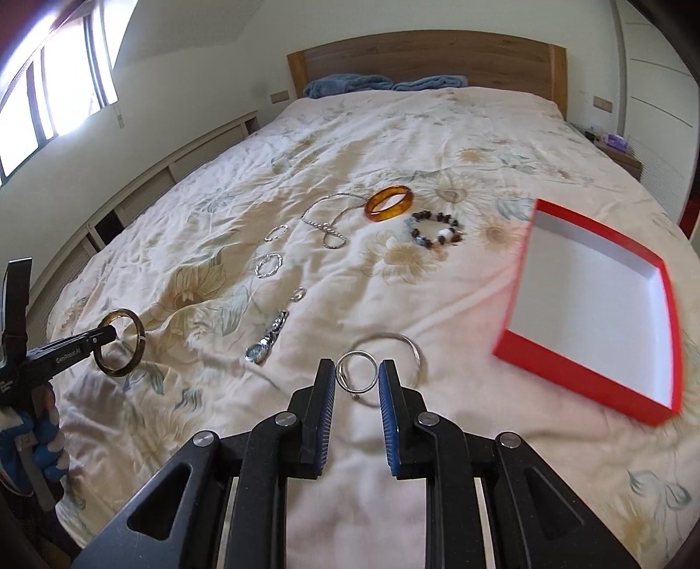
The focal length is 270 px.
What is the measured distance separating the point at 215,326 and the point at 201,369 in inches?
2.07

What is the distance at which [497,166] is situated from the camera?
1.363ft

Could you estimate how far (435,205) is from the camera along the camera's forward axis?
341 mm

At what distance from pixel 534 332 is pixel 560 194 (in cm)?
29.1

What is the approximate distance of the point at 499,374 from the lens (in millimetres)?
182

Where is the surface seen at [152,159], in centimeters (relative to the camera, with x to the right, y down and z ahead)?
(-119.4, -80.7, 107.7)

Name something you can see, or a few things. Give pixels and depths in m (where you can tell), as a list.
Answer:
- small silver ring [357, 371]
- watch [267, 337]: 0.255 m
- open red box [586, 307]: 0.198 m
- amber bangle [390, 204]
- large silver bangle [411, 348]
- wooden headboard [425, 57]

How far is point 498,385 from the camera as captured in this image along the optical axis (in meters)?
0.176

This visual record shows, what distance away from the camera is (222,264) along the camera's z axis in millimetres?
333

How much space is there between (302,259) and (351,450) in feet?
0.738

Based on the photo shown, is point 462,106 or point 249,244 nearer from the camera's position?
point 249,244

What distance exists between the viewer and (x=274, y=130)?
108.9 cm

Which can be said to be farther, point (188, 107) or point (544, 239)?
point (188, 107)

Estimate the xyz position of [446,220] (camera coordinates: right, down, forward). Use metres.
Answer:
(0.114, -0.098, 0.318)

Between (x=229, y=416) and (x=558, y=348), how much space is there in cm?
27.7

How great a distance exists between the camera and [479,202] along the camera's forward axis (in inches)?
12.96

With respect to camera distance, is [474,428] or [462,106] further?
[462,106]

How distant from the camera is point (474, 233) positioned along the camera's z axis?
0.961 ft
